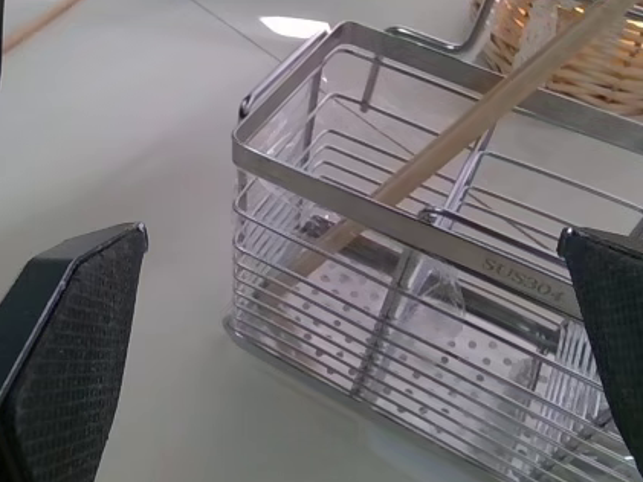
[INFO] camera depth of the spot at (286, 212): 0.224m
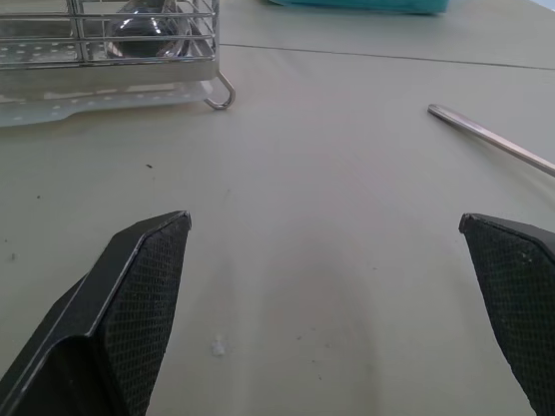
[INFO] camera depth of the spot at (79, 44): 0.175m
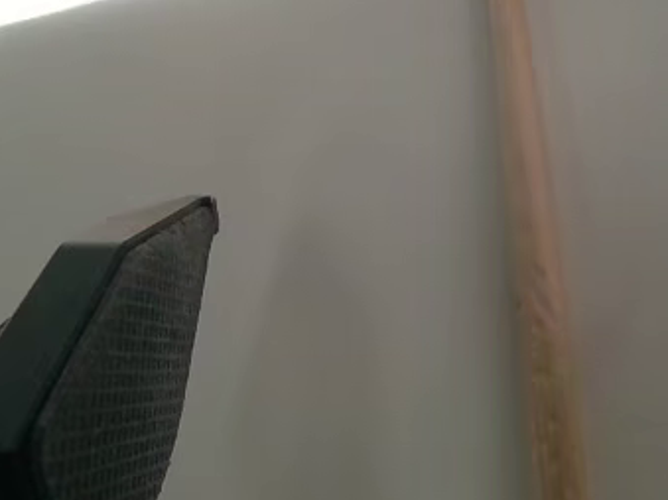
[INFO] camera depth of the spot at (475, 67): 0.149m
